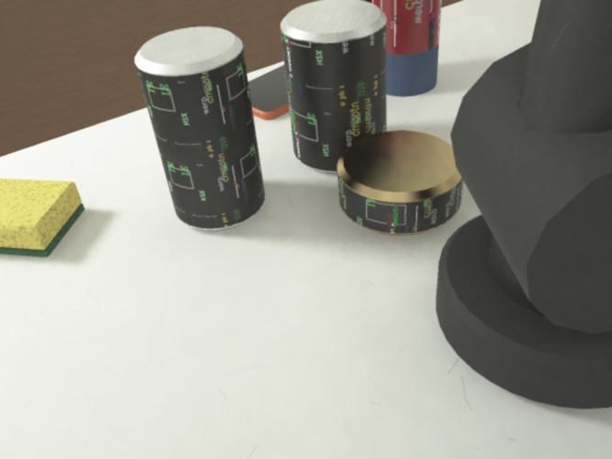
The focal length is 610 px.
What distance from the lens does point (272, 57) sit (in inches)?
112.70

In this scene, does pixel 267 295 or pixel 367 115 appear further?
pixel 367 115

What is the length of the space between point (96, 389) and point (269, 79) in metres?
0.358

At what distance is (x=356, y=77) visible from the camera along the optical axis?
1.352ft

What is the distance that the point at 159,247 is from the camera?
1.350 ft

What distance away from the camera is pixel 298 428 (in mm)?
294

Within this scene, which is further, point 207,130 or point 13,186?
point 13,186

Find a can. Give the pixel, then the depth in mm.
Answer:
[203, 125], 365 mm

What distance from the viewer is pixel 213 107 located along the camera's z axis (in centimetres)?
36.1

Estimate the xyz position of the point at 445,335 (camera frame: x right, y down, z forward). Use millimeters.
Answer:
(75, 57, 324)

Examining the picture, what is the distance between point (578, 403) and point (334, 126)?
0.240 m

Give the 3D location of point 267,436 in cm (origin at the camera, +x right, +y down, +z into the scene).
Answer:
(-1.9, 10.0, 29.2)

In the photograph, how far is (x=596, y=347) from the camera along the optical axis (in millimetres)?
275

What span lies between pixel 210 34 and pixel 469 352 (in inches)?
9.57

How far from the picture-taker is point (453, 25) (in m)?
0.676

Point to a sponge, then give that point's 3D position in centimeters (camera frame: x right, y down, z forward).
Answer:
(6,216), at (-20.3, -0.9, 40.9)

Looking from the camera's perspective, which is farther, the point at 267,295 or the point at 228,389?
the point at 267,295

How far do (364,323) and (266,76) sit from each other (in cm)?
32.8

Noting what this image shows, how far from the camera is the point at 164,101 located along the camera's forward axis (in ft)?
1.173
